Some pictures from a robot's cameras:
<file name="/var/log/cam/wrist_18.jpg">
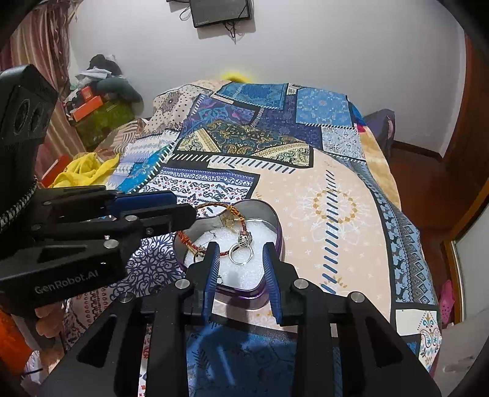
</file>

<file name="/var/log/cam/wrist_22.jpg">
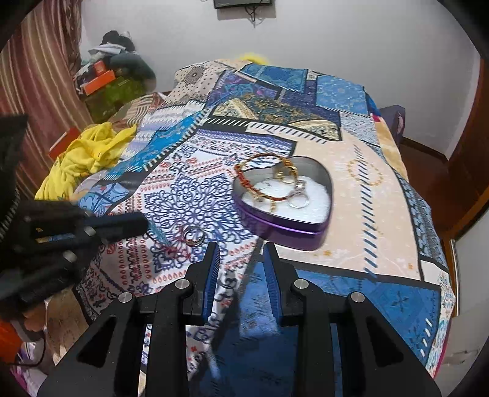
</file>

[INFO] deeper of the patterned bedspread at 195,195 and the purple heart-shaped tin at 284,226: the patterned bedspread
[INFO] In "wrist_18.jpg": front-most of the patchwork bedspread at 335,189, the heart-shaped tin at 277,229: the heart-shaped tin
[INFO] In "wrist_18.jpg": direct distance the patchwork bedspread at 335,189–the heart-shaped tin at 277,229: 11 cm
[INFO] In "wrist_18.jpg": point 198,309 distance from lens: 7 cm
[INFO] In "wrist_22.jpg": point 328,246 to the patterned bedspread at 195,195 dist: 16 cm
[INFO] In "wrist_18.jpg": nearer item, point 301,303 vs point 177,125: point 301,303
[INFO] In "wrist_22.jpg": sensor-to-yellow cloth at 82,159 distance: 46 cm
